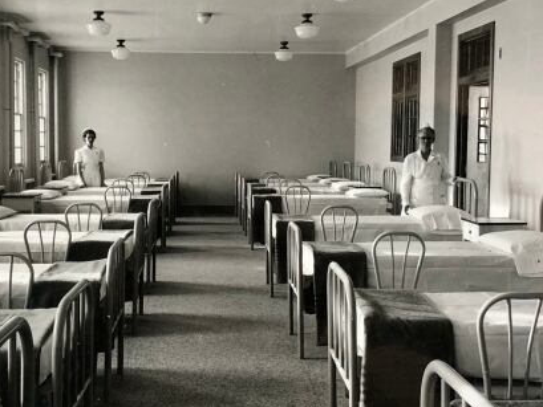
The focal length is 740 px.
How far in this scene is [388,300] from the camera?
11.2ft

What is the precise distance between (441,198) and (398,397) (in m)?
4.86

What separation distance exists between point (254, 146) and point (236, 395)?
33.8 ft

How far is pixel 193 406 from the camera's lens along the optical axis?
3882 millimetres

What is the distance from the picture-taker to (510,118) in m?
7.47

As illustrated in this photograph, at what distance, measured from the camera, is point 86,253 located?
198 inches

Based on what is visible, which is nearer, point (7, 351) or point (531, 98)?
point (7, 351)

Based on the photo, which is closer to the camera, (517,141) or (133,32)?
(517,141)

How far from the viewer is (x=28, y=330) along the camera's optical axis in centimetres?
211

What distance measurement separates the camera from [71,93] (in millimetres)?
13630

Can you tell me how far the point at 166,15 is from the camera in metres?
9.96

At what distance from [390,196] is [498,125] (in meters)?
3.26

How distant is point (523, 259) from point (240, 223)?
23.2ft

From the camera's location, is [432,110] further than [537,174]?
Yes

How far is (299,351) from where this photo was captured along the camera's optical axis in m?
4.83

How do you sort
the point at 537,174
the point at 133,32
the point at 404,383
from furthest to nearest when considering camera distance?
1. the point at 133,32
2. the point at 537,174
3. the point at 404,383

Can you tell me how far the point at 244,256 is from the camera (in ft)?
29.4

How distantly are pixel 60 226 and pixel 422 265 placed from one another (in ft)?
10.9

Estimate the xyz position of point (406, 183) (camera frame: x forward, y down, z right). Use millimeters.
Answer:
(7508, -199, 1336)

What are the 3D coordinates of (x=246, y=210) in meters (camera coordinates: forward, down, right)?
(10.72, 0.10, -0.37)

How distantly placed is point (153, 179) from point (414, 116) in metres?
5.25

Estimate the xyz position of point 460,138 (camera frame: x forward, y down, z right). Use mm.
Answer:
(8857, -761, 2187)

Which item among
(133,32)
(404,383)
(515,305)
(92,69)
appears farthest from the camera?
(92,69)
